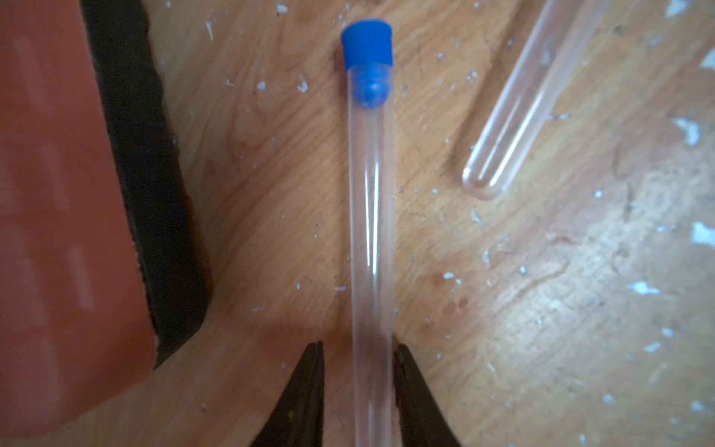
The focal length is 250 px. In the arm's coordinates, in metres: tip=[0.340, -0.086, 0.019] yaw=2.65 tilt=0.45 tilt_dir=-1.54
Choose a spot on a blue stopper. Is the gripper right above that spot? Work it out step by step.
Blue stopper: at (366, 38)
Going straight down, the gripper lands at: (362, 357)
Offset right in the image ~ 0.005 m
Offset up in the image ~ 0.103 m
Image right, in the arm's axes = (cos(yaw), sin(yaw)) = (cos(2.65), sin(2.65)) = (-0.882, 0.472)
Image up, in the arm's axes = (-sin(yaw), cos(yaw)) = (-0.472, -0.882)
Move = offset right * image right + offset up * image up = 0.005 * (-0.882, 0.472) + 0.103 * (-0.472, -0.882) = (-0.053, -0.088) m
Goal = tip + move = (0.340, -0.086) + (-0.053, -0.088) = (0.287, -0.174) m
Length of the move = sqrt((-0.053)**2 + (-0.088)**2) = 0.103 m
Lined up (within 0.02 m)? 0.103 >= 0.02, so no
